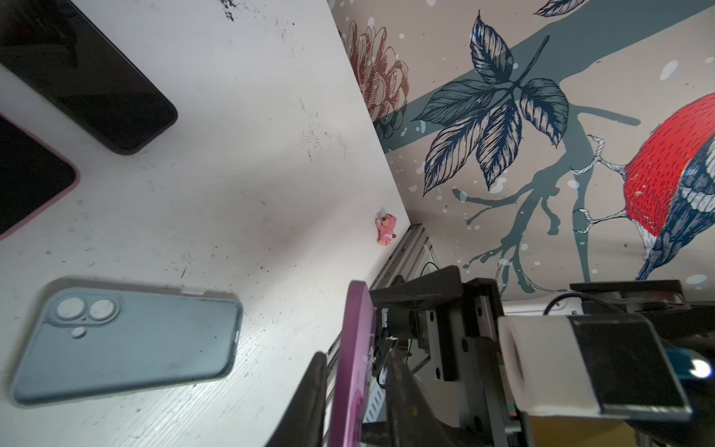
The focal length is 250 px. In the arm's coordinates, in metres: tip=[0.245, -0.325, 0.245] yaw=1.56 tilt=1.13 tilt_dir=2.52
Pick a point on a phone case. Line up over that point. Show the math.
Phone case: pixel (110, 340)
Spot straight below the gripper: (157, 339)
Offset right in the image ≈ -0.032 m
Offset up in the image ≈ 0.000 m
Image right, in the arm's axes = (cos(yaw), sin(yaw)) = (cos(1.56), sin(1.56)) = (0.011, 1.000)
Image up, in the arm's axes = (-sin(yaw), cos(yaw)) = (-1.000, 0.011)
Move = offset right × image right + offset up × image up = -0.032 × (0.011, 1.000) + 0.000 × (-1.000, 0.011) = (0.000, -0.032) m
Target = tip + move = (0.245, -0.325) + (0.000, -0.032) = (0.245, -0.357) m
Length of the move = √(0.000² + (-0.032)²) = 0.032 m
Lined up before the move (within 0.02 m)? 0.032 ≥ 0.02, so no
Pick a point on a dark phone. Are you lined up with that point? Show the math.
Dark phone: pixel (102, 90)
Spot straight below the gripper: (157, 339)
Offset right in the image ≈ -0.090 m
Offset up in the image ≈ 0.194 m
Image right, in the arm's axes = (cos(yaw), sin(yaw)) = (cos(1.56), sin(1.56)) = (0.011, 1.000)
Image up, in the arm's axes = (-sin(yaw), cos(yaw)) = (-1.000, 0.011)
Move = offset right × image right + offset up × image up = -0.090 × (0.011, 1.000) + 0.194 × (-1.000, 0.011) = (-0.195, -0.088) m
Target = tip + move = (0.245, -0.325) + (-0.195, -0.088) = (0.050, -0.413) m
Length of the move = √((-0.195)² + (-0.088)²) = 0.214 m
Lined up (within 0.02 m)? 0.214 ≥ 0.02, so no
